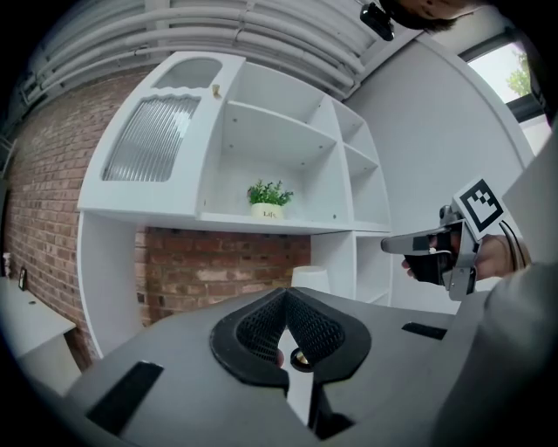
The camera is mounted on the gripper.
<question>Give me the range from the camera to the potted plant at (268,200). In centimetres, please. Use a full sentence.</question>
<answer>The image puts the potted plant at (268,200) at a depth of 43.6cm.</answer>
<question>How far from the camera would you say pixel (243,264) is in centimetres? Tell me briefly.</question>
<answer>Pixel (243,264) is at a depth of 51.9cm.</answer>
<question>What's the z-distance of pixel (271,102) from the camera in centimetres? Tell me briefly.</question>
<answer>From the lens, pixel (271,102) is about 51.6cm away.</answer>
<question>In this picture, how far from the camera is pixel (302,164) in centimetres? Tell me briefly.</question>
<answer>Pixel (302,164) has a depth from the camera of 57.4cm.</answer>
<question>does the camera sit more than 30cm from pixel (282,197)</question>
<answer>Yes.</answer>
